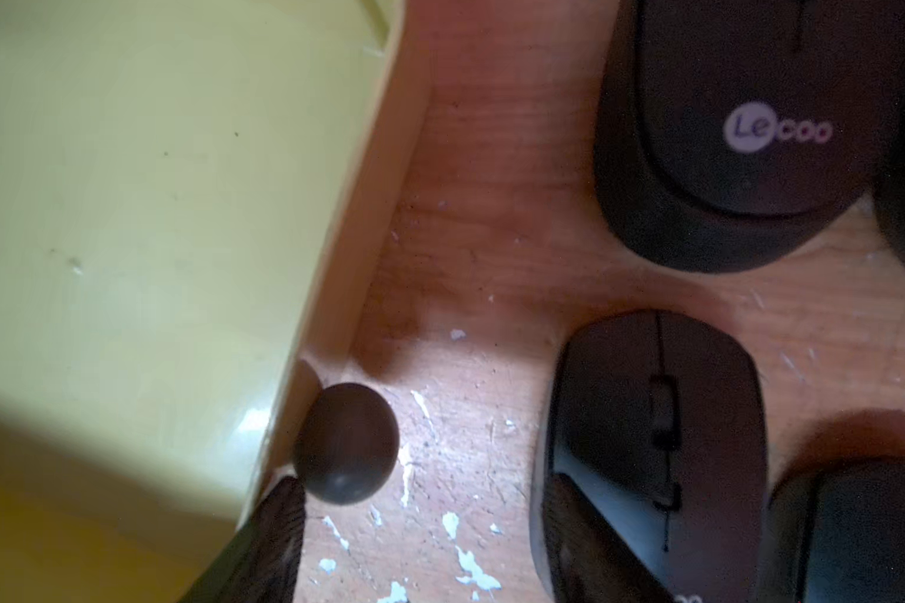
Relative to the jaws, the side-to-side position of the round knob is 2.0 centimetres to the left.
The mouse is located 6.4 centimetres from the end effector's fingertips.
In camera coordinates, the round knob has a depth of 9.3 centimetres.
